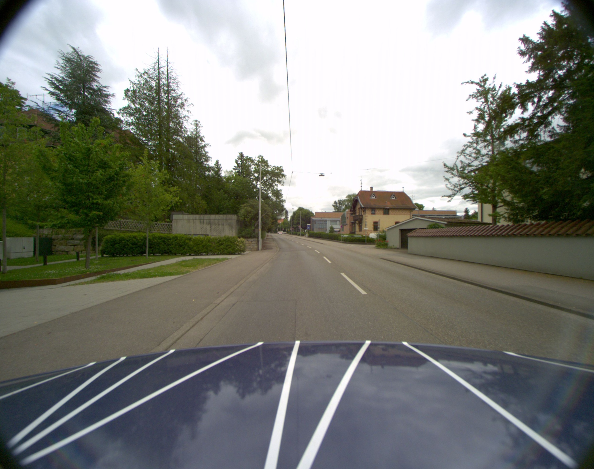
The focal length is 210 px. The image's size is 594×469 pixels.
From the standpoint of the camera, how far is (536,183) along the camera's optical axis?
738 cm

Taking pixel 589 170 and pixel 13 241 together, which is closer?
pixel 589 170

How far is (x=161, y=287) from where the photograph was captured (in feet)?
21.8

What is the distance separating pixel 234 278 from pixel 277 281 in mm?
1731

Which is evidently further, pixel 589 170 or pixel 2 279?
pixel 2 279

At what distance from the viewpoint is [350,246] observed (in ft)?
89.5

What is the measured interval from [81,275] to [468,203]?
26897 millimetres

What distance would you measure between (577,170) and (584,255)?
2470 millimetres

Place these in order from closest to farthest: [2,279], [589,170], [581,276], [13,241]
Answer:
[581,276] → [589,170] → [2,279] → [13,241]

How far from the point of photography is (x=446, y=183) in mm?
17943

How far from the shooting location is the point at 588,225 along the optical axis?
7.31 m

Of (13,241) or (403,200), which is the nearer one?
(13,241)

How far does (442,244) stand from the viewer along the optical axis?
39.6 ft

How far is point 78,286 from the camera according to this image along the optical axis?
7.39 meters

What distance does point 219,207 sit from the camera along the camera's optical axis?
41714 millimetres

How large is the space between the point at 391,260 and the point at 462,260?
358cm

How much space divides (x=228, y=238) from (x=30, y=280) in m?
9.78

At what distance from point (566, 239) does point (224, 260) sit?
15085 mm

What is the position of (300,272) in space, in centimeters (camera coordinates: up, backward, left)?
(-165, -973, -12)

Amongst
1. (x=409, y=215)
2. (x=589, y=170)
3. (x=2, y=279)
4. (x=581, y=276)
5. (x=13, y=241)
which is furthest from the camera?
(x=409, y=215)

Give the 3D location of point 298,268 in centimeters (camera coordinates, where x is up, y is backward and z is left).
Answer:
(-163, -1061, -4)

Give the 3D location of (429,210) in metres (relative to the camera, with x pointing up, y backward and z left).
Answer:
(7.83, -62.50, -39.24)

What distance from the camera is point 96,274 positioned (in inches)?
339
